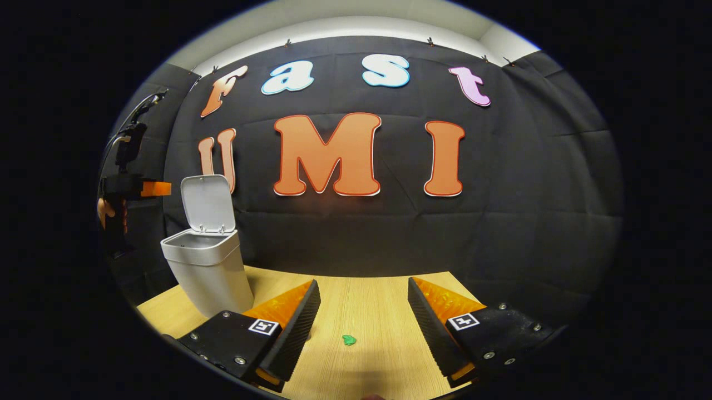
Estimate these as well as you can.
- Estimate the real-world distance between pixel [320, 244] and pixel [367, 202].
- approximately 24.3 cm
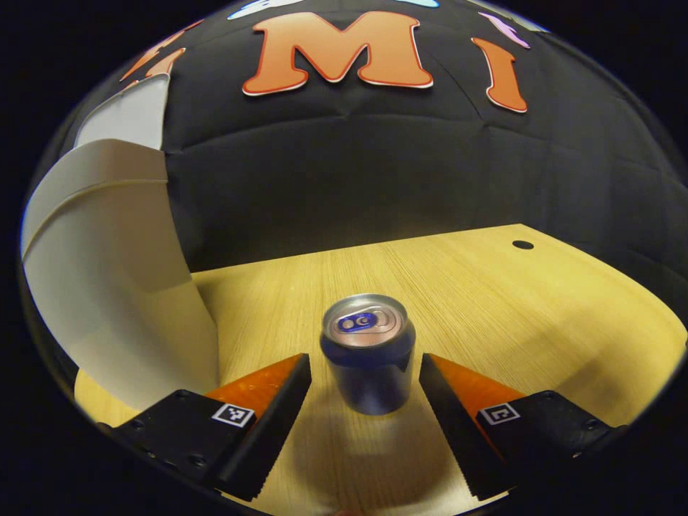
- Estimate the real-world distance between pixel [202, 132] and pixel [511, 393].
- approximately 58.1 cm
